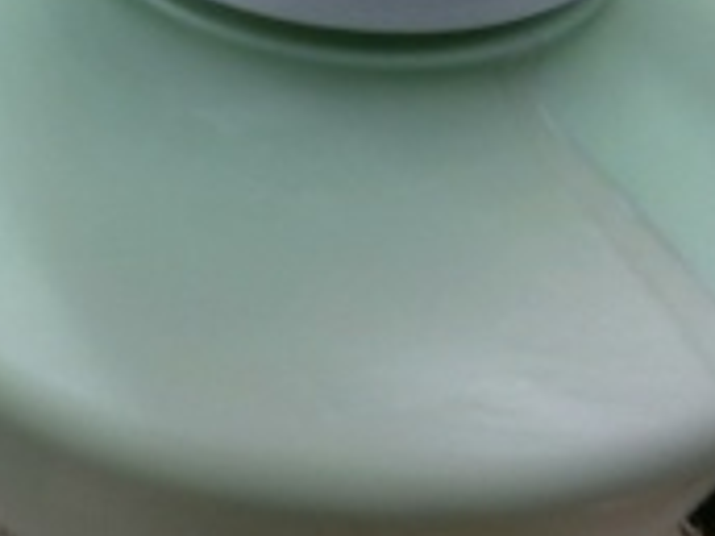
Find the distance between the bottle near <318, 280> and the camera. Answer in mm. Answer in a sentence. I'd estimate 51 mm.
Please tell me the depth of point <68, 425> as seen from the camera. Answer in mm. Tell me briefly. 45 mm.
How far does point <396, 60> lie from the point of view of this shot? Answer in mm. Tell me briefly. Roughly 58 mm.
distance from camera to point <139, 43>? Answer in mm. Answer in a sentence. I'd say 57 mm.
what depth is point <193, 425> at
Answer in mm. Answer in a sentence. It's roughly 46 mm from the lens.
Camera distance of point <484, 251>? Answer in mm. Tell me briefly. Estimated at 55 mm.
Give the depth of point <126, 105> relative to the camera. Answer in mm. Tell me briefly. 55 mm from the camera.
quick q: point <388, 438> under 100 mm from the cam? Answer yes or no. yes
